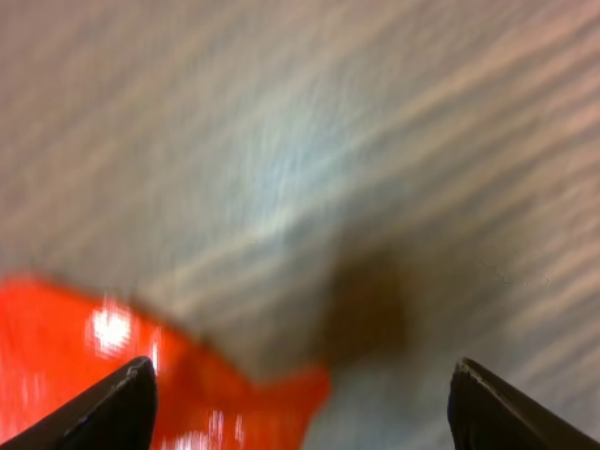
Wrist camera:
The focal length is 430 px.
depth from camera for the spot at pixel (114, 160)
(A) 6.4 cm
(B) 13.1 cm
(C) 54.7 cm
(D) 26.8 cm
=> B
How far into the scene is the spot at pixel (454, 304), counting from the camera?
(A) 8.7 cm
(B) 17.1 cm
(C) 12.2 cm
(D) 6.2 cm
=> C
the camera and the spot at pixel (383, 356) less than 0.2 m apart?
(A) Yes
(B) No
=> A
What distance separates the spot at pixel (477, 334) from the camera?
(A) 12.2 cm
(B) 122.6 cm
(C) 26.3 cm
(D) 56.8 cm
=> A
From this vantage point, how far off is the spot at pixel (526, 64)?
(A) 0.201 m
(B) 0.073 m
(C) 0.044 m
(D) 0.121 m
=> D
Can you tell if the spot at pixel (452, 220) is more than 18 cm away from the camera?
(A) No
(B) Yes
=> A
